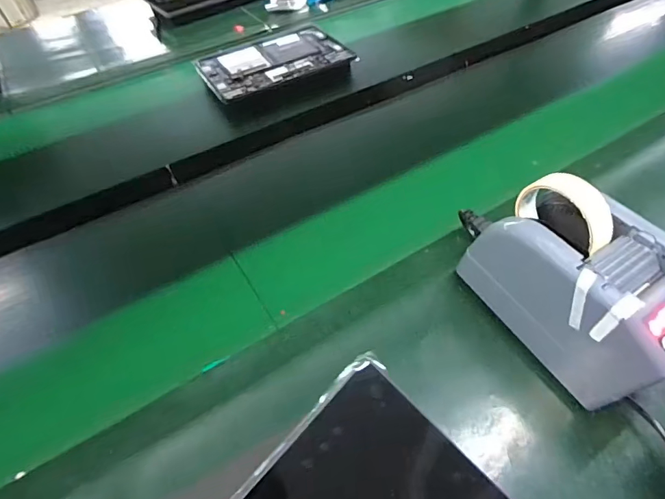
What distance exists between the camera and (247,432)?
40.5 centimetres

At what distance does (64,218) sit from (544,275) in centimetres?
92.9

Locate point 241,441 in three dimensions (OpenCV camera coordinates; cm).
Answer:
(-8.1, 17.4, 40.5)

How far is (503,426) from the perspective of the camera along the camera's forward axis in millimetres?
414

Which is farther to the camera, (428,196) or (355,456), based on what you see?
(428,196)

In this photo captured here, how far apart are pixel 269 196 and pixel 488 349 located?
2.027 feet

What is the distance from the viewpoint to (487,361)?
44.9 centimetres

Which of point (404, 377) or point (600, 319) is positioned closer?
point (600, 319)

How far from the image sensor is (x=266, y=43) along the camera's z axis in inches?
33.82

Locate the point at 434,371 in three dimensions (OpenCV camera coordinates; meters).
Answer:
(0.107, 0.128, 0.451)

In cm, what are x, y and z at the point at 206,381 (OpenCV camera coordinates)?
(-12.6, 13.4, 45.8)

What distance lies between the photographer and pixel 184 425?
1.444 feet

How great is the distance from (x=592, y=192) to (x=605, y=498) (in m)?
0.269

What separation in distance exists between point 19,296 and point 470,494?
0.599 metres

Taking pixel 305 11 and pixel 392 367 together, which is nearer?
pixel 392 367

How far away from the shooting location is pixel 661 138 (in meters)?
0.652

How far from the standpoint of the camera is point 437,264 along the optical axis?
523 mm

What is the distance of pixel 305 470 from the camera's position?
1.012 feet

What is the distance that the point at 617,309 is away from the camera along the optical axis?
1.066 feet

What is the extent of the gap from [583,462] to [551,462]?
0.029 metres

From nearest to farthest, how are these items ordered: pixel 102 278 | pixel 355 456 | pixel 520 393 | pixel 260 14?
pixel 355 456 < pixel 520 393 < pixel 102 278 < pixel 260 14

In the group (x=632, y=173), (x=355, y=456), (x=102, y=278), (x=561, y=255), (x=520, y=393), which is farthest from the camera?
(x=102, y=278)

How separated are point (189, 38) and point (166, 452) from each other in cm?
86.8
